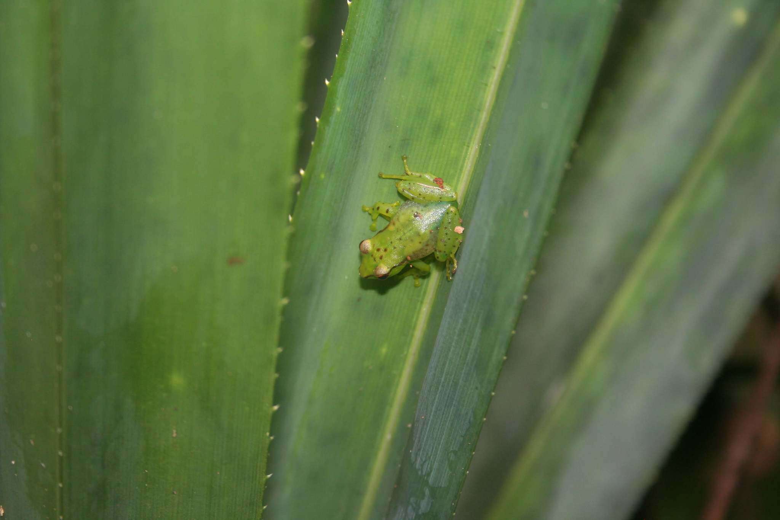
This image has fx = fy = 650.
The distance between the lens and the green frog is 5.1 inches.
